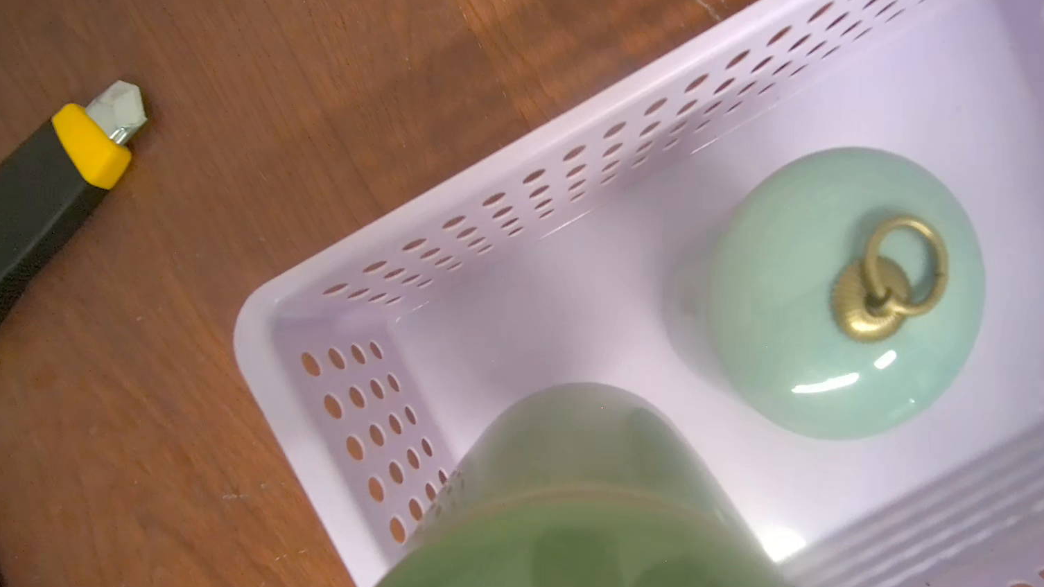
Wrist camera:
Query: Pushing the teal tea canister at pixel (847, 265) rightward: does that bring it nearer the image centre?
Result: No.
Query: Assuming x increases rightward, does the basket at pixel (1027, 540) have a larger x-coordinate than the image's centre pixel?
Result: Yes.
